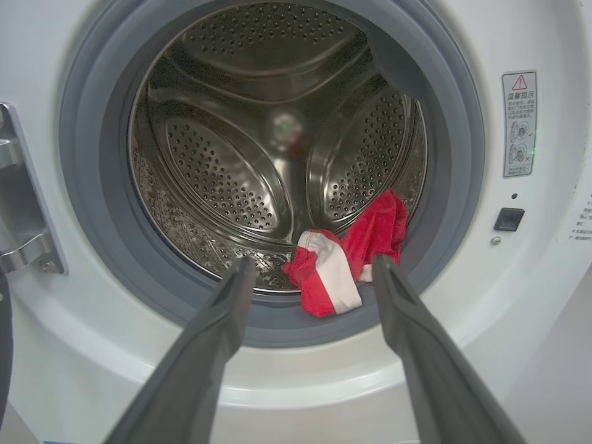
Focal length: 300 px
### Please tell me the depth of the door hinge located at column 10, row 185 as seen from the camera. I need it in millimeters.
232

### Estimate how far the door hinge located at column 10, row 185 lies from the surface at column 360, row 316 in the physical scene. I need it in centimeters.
32.1

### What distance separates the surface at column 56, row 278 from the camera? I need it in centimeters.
28.1

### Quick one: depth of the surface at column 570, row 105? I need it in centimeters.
21.0

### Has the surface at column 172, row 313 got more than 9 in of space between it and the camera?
Yes

